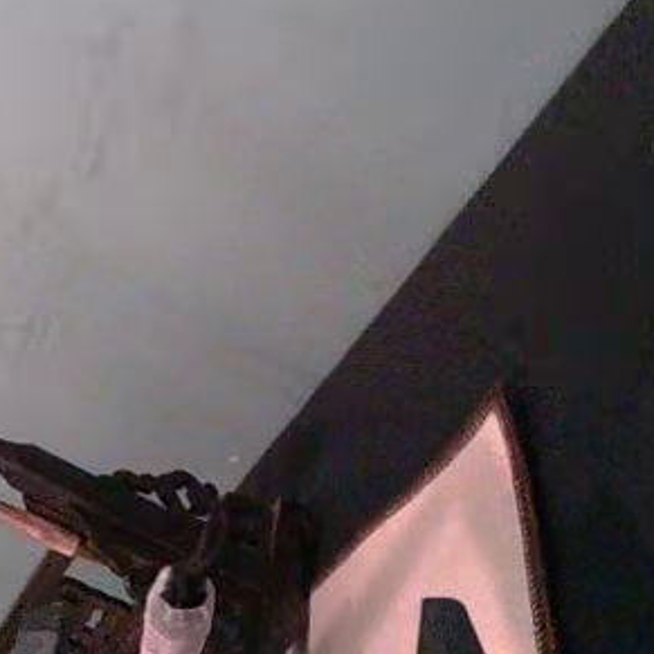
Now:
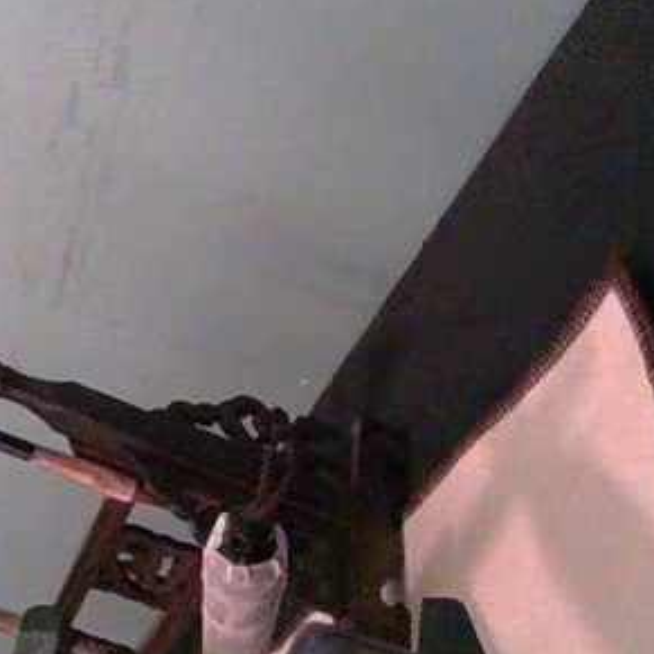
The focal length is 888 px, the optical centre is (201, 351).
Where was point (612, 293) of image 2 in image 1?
[493, 414]
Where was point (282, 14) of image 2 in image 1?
[244, 140]
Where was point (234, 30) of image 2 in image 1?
[202, 147]
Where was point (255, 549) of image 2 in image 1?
[190, 596]
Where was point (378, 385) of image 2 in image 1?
[300, 470]
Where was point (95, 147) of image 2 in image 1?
[67, 232]
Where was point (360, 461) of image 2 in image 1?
[278, 538]
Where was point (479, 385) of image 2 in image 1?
[385, 480]
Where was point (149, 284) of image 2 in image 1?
[101, 358]
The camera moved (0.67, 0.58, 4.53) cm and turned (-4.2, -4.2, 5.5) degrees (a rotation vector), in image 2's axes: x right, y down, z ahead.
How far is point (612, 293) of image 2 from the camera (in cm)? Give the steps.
Match in image 1: (493, 414)
Lens distortion: small
Corrected for the turn = (493, 414) rotated by (4.2, 4.2, -5.5) degrees = (568, 318)
Parallax in x = 568 - 612 = -44 px
Pixels from centre = 568 - 201 = 367 px
Depth = (focal length · move right - pixels from centre · move ahead) / parallax = (888 · 0.67 - 367 · 4.53) / (-44) = (594.96 - 1662.51) / (-44) = -1067.55 / (-44) = 24.3 cm
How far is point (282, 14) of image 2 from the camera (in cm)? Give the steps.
Match in image 1: (244, 140)
Lens distortion: small
Corrected for the turn = (244, 140) rotated by (4.2, 4.2, -5.5) degrees = (287, 62)
Parallax in y = 62 - 14 = 48 px
Pixels from centre = 62 - 351 = -289 px
Depth = (focal length · move down - pixels from centre · move ahead) / parallax = (888 · 0.58 - (-289) · 4.53) / 48 = (515.04 - (-1309.17)) / 48 = 1824.21 / 48 = 38.0 cm
